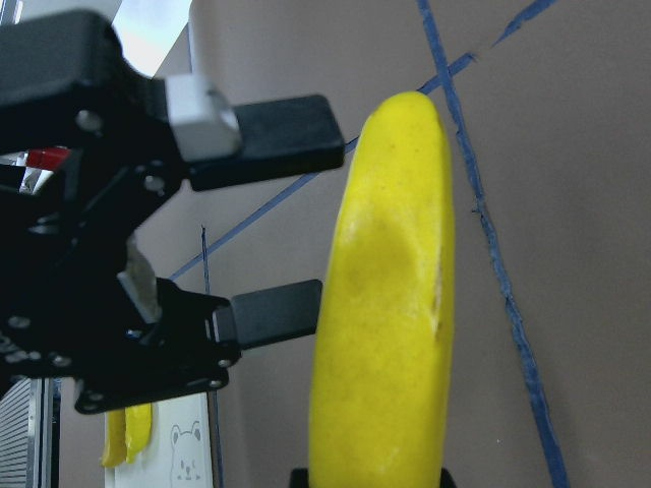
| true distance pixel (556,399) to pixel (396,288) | 198 mm. |
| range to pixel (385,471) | 114 mm. |
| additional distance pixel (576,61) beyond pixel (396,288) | 155 mm. |
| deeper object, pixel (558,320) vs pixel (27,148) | Pixel (558,320). |
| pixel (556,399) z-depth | 269 mm. |
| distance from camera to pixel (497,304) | 302 mm. |
